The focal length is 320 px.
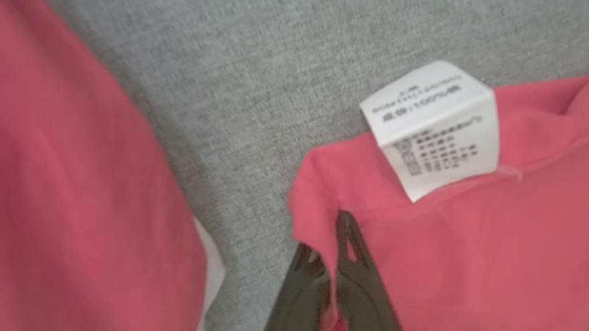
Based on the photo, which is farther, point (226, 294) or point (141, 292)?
point (226, 294)

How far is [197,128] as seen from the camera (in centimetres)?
9.3

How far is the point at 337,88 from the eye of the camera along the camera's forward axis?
96 millimetres

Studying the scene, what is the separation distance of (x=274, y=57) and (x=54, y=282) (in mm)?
74

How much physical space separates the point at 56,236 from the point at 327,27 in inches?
3.28

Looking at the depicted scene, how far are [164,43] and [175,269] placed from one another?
0.192ft

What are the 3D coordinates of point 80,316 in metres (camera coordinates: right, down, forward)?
(-0.045, 0.032, 0.068)

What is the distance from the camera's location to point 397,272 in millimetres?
102

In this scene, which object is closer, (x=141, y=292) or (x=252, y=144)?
(x=141, y=292)

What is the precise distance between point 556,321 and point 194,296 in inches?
5.63

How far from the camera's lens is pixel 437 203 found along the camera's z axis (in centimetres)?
10.1

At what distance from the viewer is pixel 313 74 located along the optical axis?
0.095m

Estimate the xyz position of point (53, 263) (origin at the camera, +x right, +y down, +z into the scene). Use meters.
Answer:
(-0.049, 0.020, 0.067)

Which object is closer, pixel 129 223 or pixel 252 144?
pixel 129 223

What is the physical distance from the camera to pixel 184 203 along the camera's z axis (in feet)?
0.268

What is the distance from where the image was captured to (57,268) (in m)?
0.067

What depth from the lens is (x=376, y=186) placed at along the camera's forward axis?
3.86 inches

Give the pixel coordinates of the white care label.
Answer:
(436, 129)
